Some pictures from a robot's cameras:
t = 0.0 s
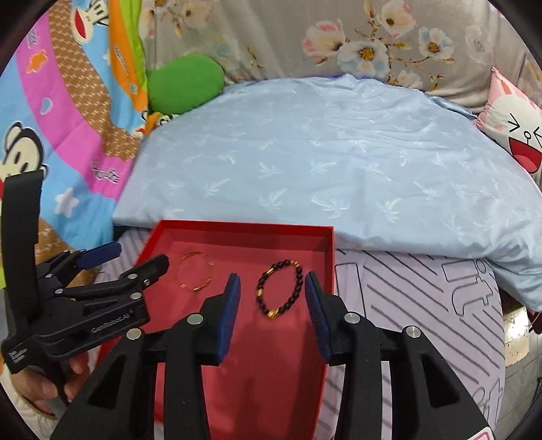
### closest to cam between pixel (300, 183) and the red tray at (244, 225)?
The red tray at (244, 225) sits closer.

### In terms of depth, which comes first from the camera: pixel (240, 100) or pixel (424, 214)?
Pixel (424, 214) is closer to the camera.

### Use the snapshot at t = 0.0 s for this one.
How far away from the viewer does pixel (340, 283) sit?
Maybe 9.0 in.

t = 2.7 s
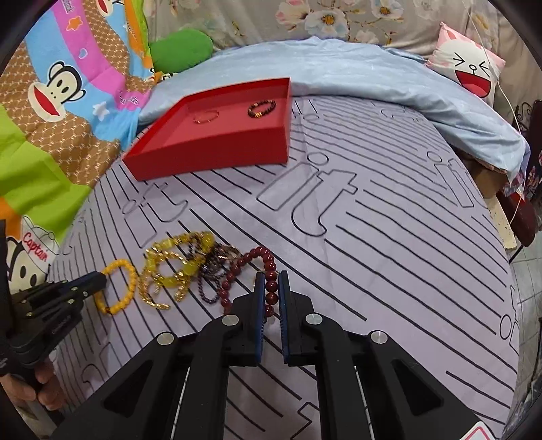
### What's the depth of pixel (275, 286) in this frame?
The camera is 4.9 in from pixel (275, 286).

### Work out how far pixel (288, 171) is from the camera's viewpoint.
I'd say 9.2 in.

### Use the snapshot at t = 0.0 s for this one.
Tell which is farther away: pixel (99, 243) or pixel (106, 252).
Pixel (99, 243) is the more distant one.

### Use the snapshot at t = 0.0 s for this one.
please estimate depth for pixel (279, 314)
It's roughly 8.5 in from the lens.

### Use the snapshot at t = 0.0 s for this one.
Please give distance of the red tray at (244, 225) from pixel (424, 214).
Approximately 9.6 in.

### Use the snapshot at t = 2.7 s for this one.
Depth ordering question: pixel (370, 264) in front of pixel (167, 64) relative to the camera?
yes

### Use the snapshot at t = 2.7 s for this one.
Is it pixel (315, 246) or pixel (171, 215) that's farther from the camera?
pixel (171, 215)

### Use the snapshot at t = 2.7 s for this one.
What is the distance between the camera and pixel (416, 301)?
The camera is 5.1 in from pixel (416, 301).

